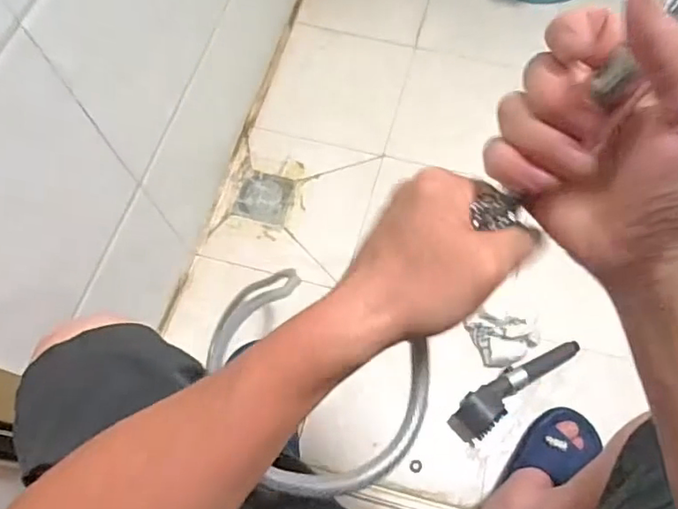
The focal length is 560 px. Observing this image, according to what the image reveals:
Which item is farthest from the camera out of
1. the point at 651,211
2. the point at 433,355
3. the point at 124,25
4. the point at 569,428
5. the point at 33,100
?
the point at 433,355

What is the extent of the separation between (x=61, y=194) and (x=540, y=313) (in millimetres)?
723

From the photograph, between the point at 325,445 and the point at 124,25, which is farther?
the point at 325,445

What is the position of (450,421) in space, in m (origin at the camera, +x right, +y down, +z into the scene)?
(0.176, 0.261, 0.869)

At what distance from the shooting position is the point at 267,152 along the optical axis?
110.8 centimetres

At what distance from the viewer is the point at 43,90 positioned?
1.982 ft

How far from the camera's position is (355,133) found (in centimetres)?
111.1

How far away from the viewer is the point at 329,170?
3.564 feet

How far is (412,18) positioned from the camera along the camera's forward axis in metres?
1.237

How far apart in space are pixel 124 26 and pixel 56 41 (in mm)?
97

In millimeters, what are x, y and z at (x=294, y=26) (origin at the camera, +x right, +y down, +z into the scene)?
(-98, -504, 1248)

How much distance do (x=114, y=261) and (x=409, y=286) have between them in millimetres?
612

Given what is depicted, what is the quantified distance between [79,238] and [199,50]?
34.9 centimetres

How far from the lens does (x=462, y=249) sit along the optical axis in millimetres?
280

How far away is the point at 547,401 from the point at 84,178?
743mm

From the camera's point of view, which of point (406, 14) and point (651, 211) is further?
point (406, 14)

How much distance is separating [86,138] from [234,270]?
0.385 meters

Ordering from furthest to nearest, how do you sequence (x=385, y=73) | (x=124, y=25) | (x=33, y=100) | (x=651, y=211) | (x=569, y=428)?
(x=385, y=73) → (x=569, y=428) → (x=124, y=25) → (x=33, y=100) → (x=651, y=211)

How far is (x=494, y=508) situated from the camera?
744 mm

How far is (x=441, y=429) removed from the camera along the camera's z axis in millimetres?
897

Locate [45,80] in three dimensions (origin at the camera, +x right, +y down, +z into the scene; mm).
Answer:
(-305, -181, 601)

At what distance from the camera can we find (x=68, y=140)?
0.660 metres

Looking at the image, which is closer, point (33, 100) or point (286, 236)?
point (33, 100)
